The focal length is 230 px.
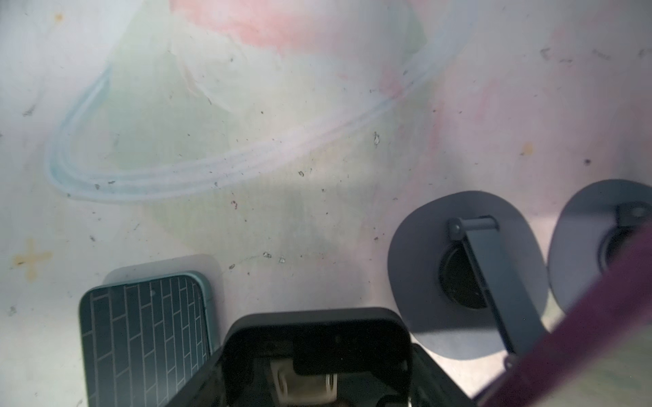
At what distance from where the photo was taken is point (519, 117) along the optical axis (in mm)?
131

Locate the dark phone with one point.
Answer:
(314, 338)

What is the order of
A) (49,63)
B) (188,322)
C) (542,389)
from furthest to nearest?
(49,63), (188,322), (542,389)

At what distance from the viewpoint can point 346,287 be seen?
0.129 metres

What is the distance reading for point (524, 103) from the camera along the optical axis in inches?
5.16

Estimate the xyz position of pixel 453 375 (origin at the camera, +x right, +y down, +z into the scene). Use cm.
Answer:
(7.3, 7.7, 12.2)

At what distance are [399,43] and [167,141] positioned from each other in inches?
5.96

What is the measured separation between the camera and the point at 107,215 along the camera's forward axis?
0.139 m

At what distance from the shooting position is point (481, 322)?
0.404ft

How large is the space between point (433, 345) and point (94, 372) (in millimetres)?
185

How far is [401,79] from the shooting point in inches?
5.35

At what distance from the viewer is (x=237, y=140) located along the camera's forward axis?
0.453 ft

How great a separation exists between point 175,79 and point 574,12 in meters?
0.239

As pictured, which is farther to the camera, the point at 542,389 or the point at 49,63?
the point at 49,63

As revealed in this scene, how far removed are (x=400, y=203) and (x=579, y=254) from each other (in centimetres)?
9.5

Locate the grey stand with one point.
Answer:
(469, 274)

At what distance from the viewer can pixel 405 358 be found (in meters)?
0.079

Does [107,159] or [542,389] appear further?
[107,159]

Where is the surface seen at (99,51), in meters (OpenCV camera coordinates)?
(-0.139, -0.103, 0.147)
